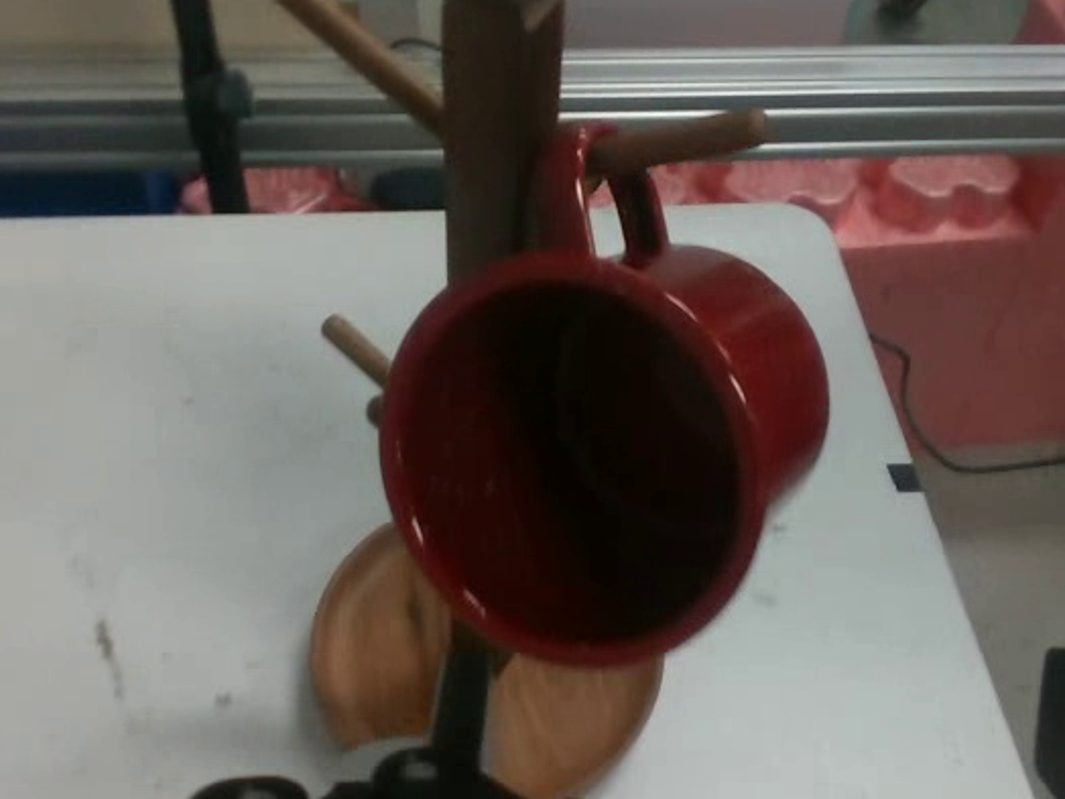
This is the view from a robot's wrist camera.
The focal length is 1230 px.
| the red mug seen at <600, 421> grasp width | 3.7 inches |
